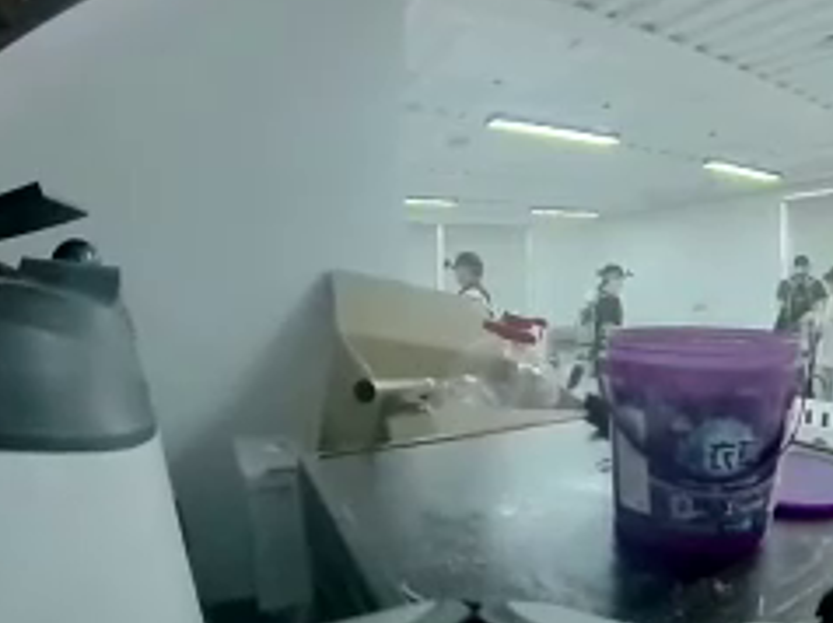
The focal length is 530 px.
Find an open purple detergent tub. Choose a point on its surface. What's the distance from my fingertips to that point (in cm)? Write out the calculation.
Where the fingertips would meet: pixel (498, 582), depth ≈ 11.0 cm
Open purple detergent tub: pixel (694, 435), depth ≈ 35.3 cm
Forward = object depth - fingertip depth = 35.3 - 11.0 = 24.3 cm
Right of the fingertips ≈ 15.6 cm
Down from the fingertips ≈ 1.5 cm
Straight-line distance = √(forward² + right² + down²) = √(24.3² + 15.6² + 1.5²) = 28.9 cm
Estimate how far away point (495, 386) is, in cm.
107.3
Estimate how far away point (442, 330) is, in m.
1.593
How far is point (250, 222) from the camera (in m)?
1.397
